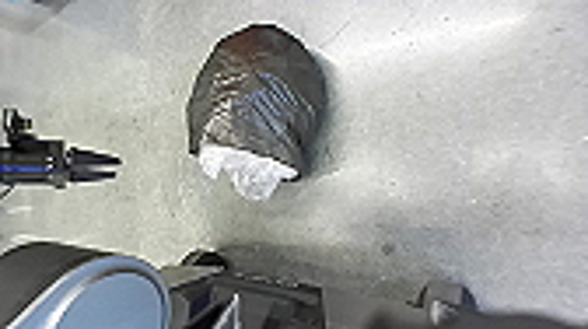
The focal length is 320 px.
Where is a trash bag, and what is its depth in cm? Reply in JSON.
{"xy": [257, 99], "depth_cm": 58.4}
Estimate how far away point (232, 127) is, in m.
0.569
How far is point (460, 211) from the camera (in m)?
0.567
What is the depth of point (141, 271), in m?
0.304
